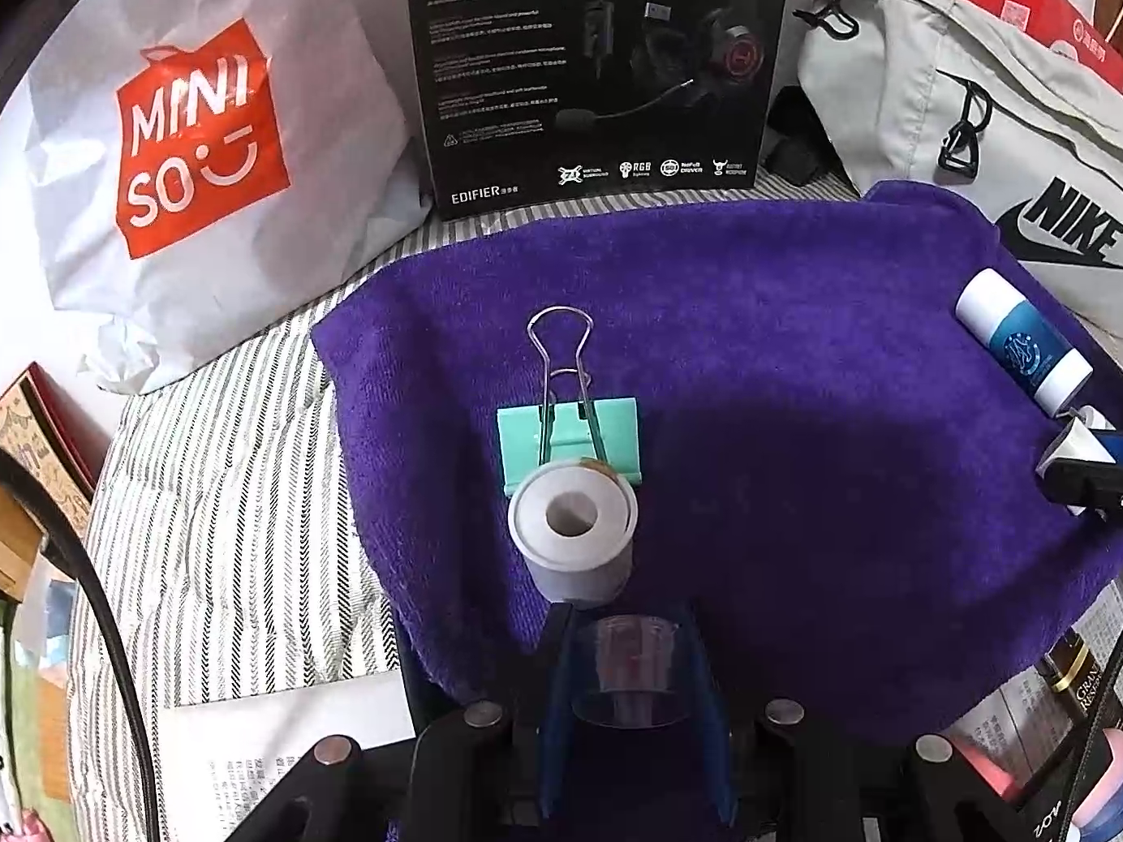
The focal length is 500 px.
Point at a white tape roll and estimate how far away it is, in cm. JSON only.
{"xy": [573, 516], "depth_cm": 11.8}
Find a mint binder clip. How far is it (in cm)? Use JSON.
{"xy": [541, 431], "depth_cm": 14.0}
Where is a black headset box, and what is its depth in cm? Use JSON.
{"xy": [587, 83], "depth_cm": 20.4}
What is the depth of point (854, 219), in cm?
21.2
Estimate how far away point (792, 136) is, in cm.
30.7
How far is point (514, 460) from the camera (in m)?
0.143
